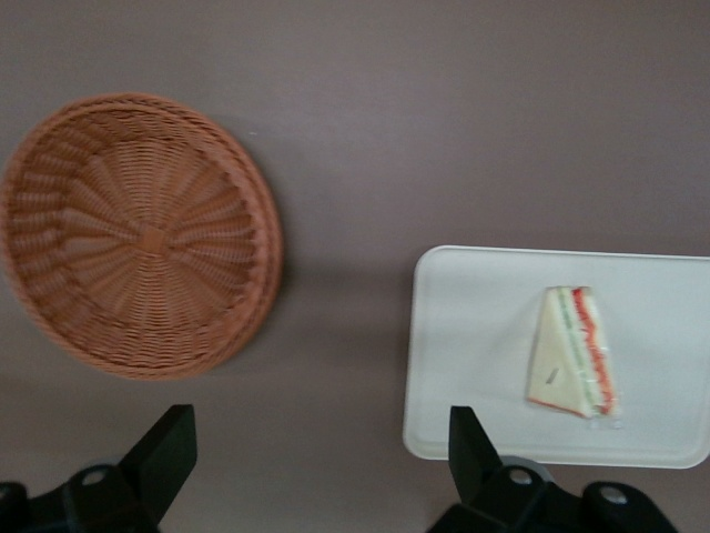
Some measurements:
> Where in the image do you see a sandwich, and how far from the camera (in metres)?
(x=576, y=353), 0.50 m
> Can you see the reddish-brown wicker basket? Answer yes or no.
Yes.
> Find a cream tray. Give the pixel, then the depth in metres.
(x=466, y=334), 0.50 m
